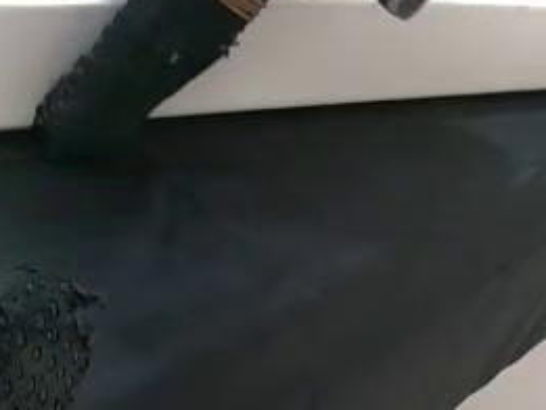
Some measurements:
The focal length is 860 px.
What depth would a depth sensor at the camera report for the spot at pixel 32,11 in m? Tell me briefly.
I'd estimate 0.198 m.

The spot at pixel 30,197 and the spot at pixel 440,239: which is further from the camera? Tell me briefly.
Farther: the spot at pixel 440,239

Distance of the spot at pixel 145,222 from the lens in m? Tell me briefly.
I'd say 0.211 m.

How far does the spot at pixel 114,116 lie from the point of view of this shot in m? Tell me briefly.
Close to 0.213 m.

Need to know if the spot at pixel 24,339 is further from the camera than the spot at pixel 256,333.
No

